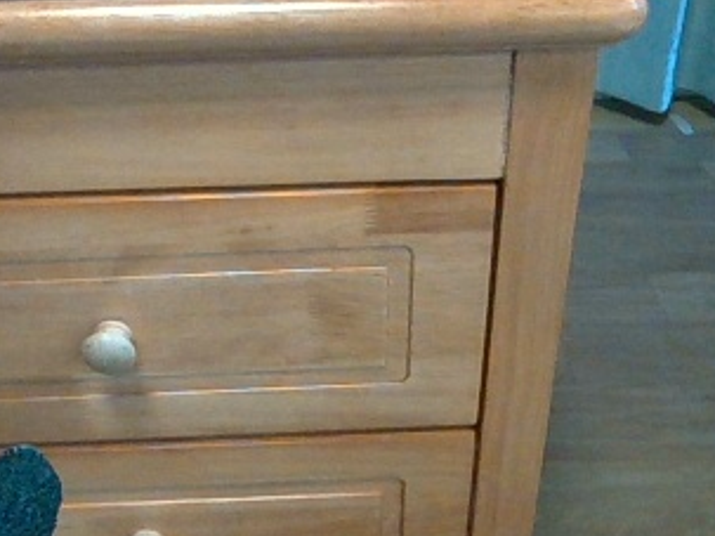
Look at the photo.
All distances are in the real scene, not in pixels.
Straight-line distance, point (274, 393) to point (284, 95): 6.3 in.
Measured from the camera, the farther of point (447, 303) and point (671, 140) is point (671, 140).
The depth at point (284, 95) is 15.7 in.
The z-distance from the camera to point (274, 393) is 18.9 in.
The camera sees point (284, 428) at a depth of 19.5 in.
